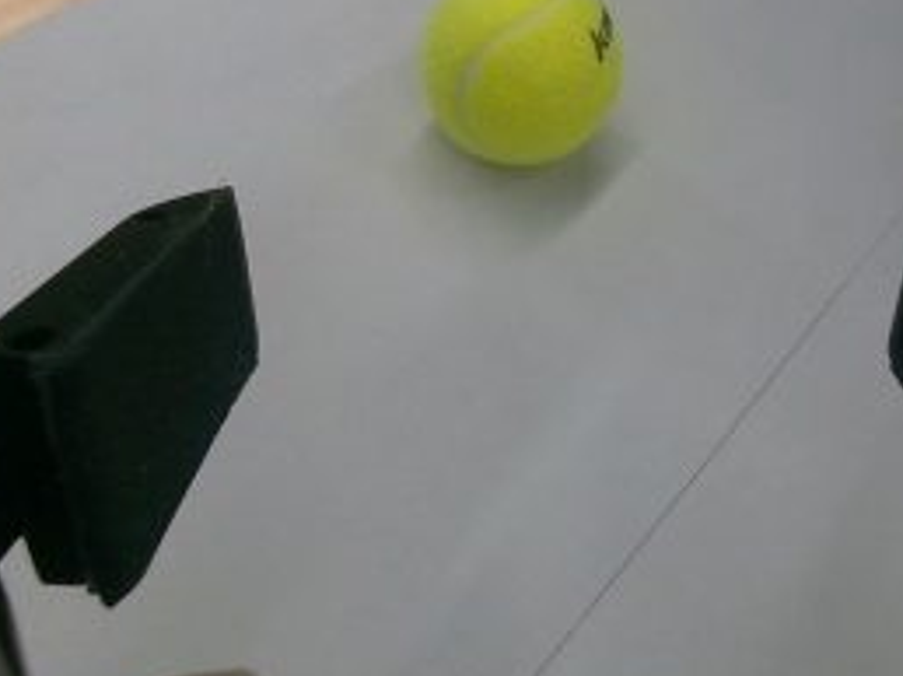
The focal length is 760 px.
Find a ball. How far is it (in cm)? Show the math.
Pixel: (519, 57)
Edge pixels: (421, 61), (621, 61)
Span in pixels = 621 − 421 = 200 px
Actual span ≈ 6.3 cm
Depth = focal length × actual span ÷ span in pixels = 760 × 6.3 ÷ 200 = 23.9 cm
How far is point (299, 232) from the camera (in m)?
0.254
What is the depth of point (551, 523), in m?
0.210
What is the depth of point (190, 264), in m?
0.084
